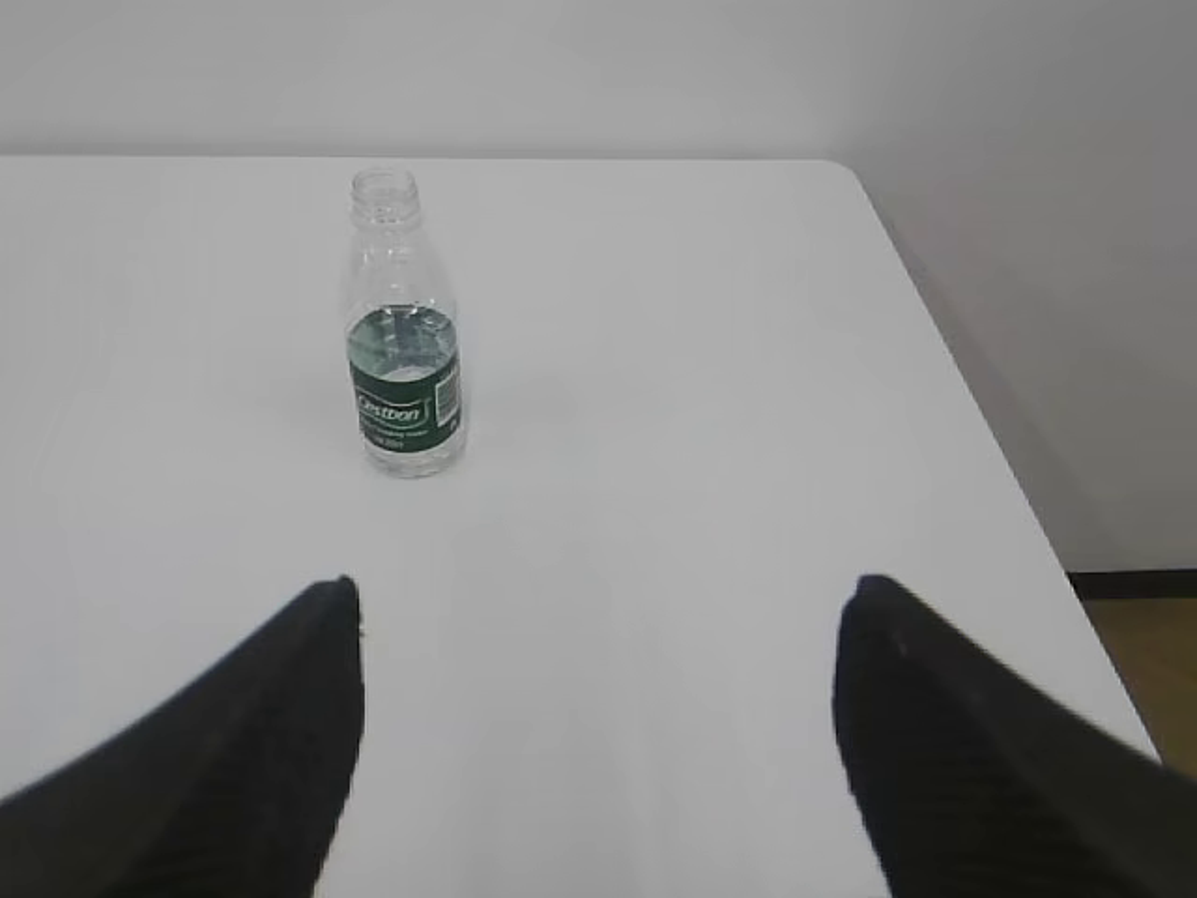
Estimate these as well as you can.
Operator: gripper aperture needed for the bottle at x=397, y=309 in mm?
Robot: 52 millimetres.
